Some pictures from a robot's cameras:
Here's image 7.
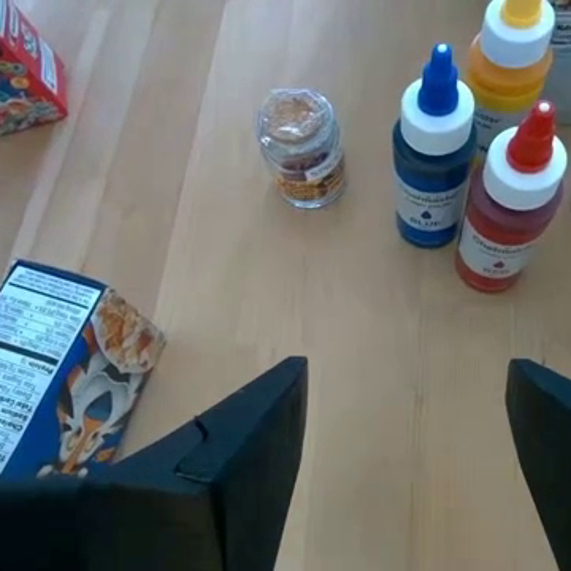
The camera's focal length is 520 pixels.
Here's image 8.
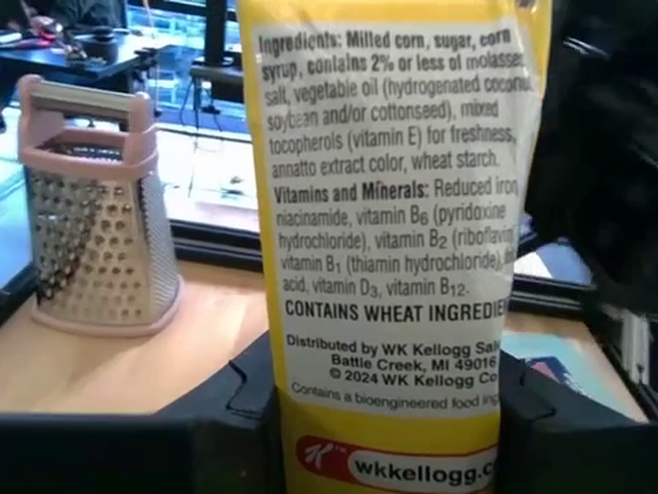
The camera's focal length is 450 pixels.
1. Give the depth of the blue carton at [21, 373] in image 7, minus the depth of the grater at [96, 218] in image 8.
-23.6 cm
